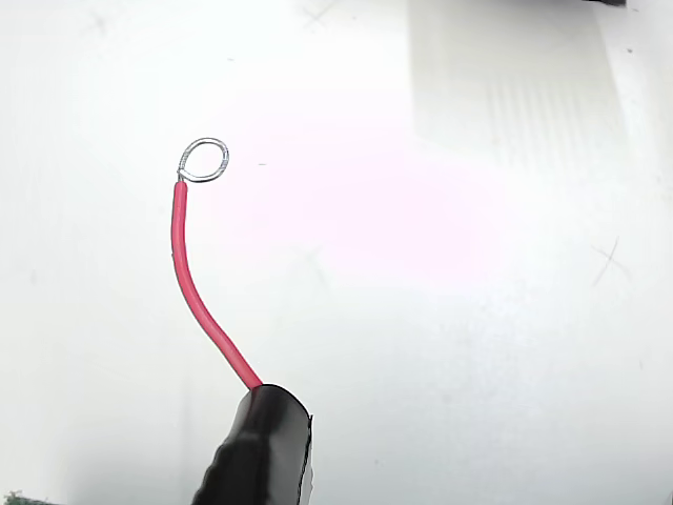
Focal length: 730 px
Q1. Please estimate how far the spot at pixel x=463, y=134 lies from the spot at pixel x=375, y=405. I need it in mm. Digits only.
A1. 178

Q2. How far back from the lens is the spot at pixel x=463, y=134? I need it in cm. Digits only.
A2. 43.0

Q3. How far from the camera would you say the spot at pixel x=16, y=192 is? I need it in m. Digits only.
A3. 0.401

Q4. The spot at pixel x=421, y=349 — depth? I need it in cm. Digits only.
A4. 35.7

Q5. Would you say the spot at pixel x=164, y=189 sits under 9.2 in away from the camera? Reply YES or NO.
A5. NO.

